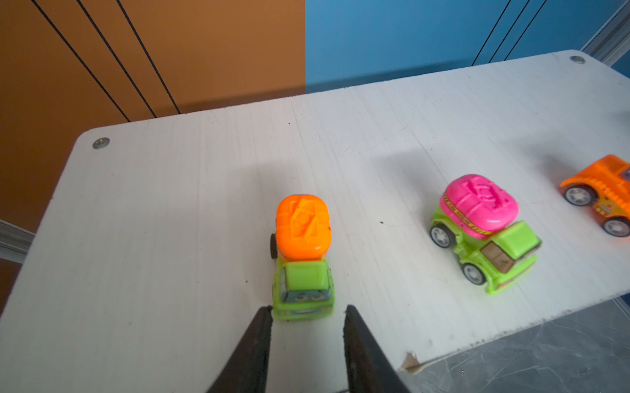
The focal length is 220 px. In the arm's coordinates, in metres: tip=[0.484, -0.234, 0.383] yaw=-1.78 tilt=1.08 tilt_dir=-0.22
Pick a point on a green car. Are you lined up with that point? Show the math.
Green car: pixel (497, 259)
Going straight down, the gripper lands at: (305, 322)
Error right in the image ≈ 0.090 m
Error up in the image ≈ 0.021 m
Image right, in the arm's axes = (cos(yaw), sin(yaw)) = (cos(-1.78), sin(-1.78)) = (-0.208, -0.978)
Image up, in the arm's axes = (-sin(yaw), cos(yaw)) = (0.978, -0.208)
Move = error right × image right + error up × image up = 0.090 × (-0.208, -0.978) + 0.021 × (0.978, -0.208) = (0.002, -0.092) m
Target = tip + move = (0.484, -0.234) + (0.002, -0.092) = (0.486, -0.326) m
Length of the move = √(0.002² + (-0.092)²) = 0.092 m
Lined up (within 0.02 m)? 0.092 ≥ 0.02, so no
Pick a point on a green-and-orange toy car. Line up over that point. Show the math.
Green-and-orange toy car: pixel (300, 239)
Going straight down, the gripper lands at: (305, 322)
Error right in the image ≈ -0.002 m
Error up in the image ≈ 0.026 m
Image right, in the arm's axes = (cos(yaw), sin(yaw)) = (cos(-1.78), sin(-1.78)) = (-0.208, -0.978)
Image up, in the arm's axes = (-sin(yaw), cos(yaw)) = (0.978, -0.208)
Move = error right × image right + error up × image up = -0.002 × (-0.208, -0.978) + 0.026 × (0.978, -0.208) = (0.026, -0.003) m
Target = tip + move = (0.484, -0.234) + (0.026, -0.003) = (0.510, -0.237) m
Length of the move = √(0.026² + (-0.003)²) = 0.026 m
Lined up already (within 0.02 m)? 0.026 ≥ 0.02, so no
